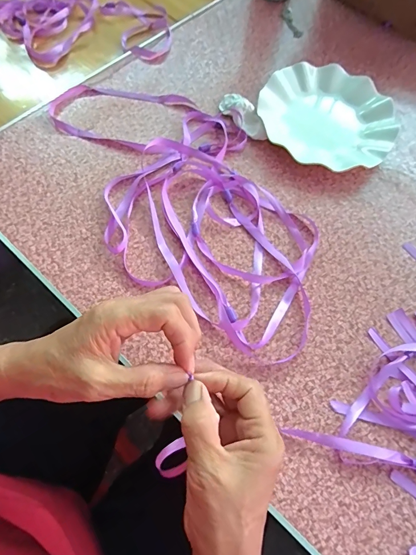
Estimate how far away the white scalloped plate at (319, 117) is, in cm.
49.3
